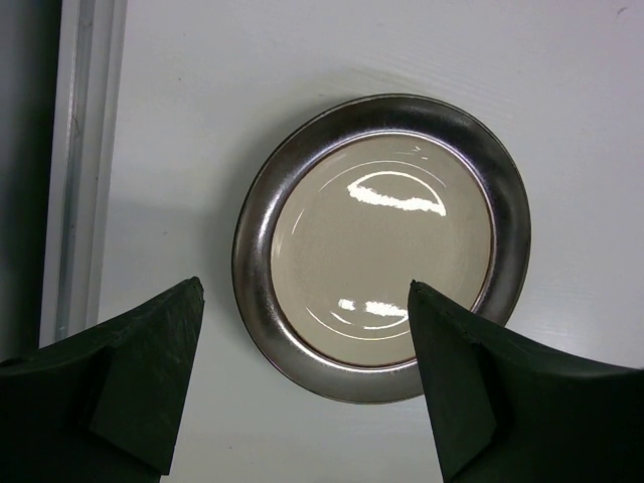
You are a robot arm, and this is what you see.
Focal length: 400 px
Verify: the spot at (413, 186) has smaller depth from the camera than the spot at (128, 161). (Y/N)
N

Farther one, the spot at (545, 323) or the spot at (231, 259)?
the spot at (545, 323)

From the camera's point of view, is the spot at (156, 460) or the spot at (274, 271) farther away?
the spot at (274, 271)

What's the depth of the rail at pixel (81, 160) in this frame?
28.1 centimeters

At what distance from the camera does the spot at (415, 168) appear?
28.5 centimeters

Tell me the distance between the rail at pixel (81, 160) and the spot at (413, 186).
24.1 centimeters

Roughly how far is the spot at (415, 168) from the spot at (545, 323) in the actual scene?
19.9 centimeters

